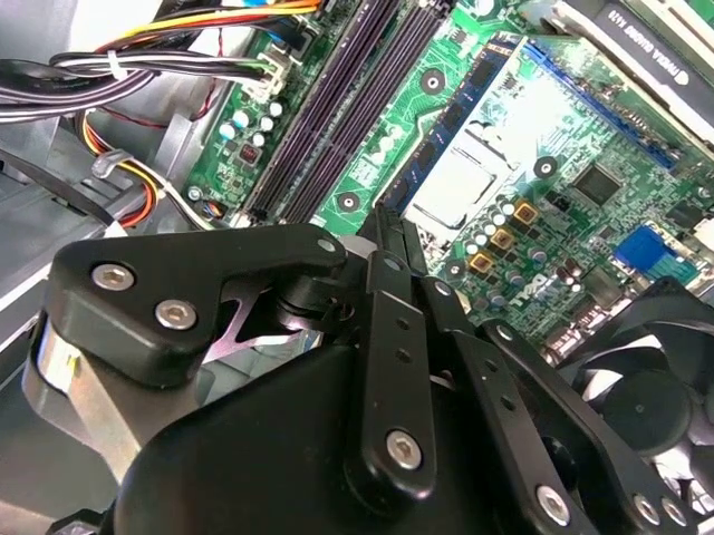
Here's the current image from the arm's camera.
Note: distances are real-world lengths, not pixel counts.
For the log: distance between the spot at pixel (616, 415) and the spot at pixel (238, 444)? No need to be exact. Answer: 187 mm.
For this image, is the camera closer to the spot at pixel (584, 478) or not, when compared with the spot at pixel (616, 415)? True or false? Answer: True.
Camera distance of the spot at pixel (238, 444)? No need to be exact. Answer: 60 mm.
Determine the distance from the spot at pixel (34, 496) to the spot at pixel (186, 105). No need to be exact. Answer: 202 mm.
